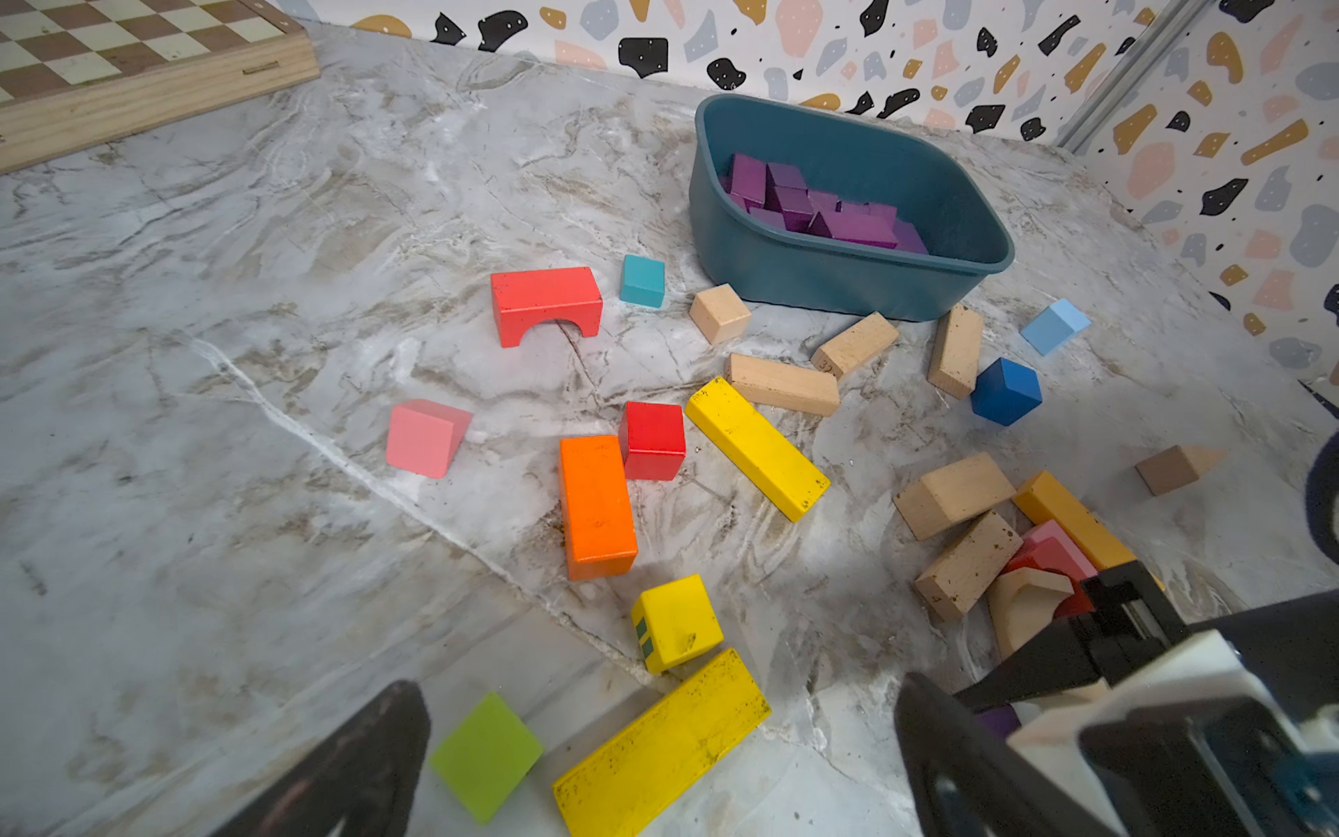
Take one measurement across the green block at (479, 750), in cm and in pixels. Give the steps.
Physical size ≈ 2.9 cm
Edge pixels: (456, 729), (517, 786)
Size in pixels = √((517 - 456)² + (786 - 729)²) = 83 px
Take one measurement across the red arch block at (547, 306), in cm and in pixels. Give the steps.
Physical size ≈ 5.9 cm
Edge pixels: (494, 311), (602, 302)
Size in pixels = √((602 - 494)² + (311 - 302)²) = 108 px
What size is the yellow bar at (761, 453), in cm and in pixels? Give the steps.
Physical size ≈ 8.6 cm
Edge pixels: (698, 391), (814, 504)
Size in pixels = √((814 - 698)² + (504 - 391)²) = 162 px
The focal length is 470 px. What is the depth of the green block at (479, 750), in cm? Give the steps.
Distance from the camera = focal length · physical size / size in pixels = 470 · 2.9 / 83 = 16.4 cm
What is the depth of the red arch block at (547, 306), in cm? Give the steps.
Distance from the camera = focal length · physical size / size in pixels = 470 · 5.9 / 108 = 25.7 cm
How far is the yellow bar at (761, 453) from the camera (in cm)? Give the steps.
Distance from the camera = focal length · physical size / size in pixels = 470 · 8.6 / 162 = 25.0 cm
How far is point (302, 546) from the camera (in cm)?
19.8
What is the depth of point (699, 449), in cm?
27.0
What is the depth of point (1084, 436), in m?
0.364
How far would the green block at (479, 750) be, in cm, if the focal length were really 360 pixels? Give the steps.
Distance from the camera = focal length · physical size / size in pixels = 360 · 2.9 / 83 = 12.6 cm
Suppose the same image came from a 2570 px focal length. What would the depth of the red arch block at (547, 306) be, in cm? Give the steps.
Distance from the camera = focal length · physical size / size in pixels = 2570 · 5.9 / 108 = 140.4 cm
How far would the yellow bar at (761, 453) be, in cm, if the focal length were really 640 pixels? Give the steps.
Distance from the camera = focal length · physical size / size in pixels = 640 · 8.6 / 162 = 34.0 cm
